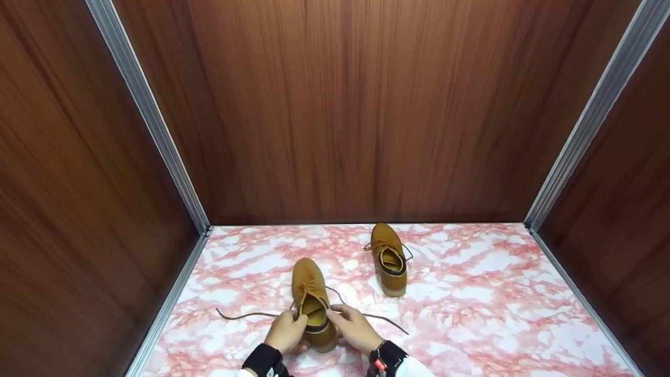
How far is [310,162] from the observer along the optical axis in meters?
0.880

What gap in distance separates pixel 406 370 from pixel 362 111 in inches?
24.13

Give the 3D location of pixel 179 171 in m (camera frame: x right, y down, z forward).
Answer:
(-0.484, -0.062, 0.886)

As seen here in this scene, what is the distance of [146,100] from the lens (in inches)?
28.93

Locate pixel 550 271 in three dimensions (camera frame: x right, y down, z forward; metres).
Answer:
(0.646, 0.236, 0.808)

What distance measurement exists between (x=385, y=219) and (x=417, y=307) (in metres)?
0.340

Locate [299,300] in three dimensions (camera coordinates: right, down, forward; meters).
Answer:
(-0.076, 0.273, 0.689)

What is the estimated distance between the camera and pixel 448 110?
76.1 centimetres

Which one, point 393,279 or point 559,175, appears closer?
point 393,279

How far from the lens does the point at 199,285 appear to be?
824 millimetres

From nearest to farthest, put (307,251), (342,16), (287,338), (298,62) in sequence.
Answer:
(287,338)
(342,16)
(298,62)
(307,251)

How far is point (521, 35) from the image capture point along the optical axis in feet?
2.115

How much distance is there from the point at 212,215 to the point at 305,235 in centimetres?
36.6

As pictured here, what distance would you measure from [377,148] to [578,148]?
0.569 meters

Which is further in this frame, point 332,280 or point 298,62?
point 332,280

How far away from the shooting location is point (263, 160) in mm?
885

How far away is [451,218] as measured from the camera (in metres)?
0.991

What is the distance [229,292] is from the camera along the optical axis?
799mm

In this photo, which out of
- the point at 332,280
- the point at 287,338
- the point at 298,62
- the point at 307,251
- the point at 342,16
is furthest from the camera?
the point at 307,251

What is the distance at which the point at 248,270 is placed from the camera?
33.90 inches

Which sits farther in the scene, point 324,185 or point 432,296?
point 324,185

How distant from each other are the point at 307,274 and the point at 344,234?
0.771 ft

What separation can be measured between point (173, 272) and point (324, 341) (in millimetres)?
573
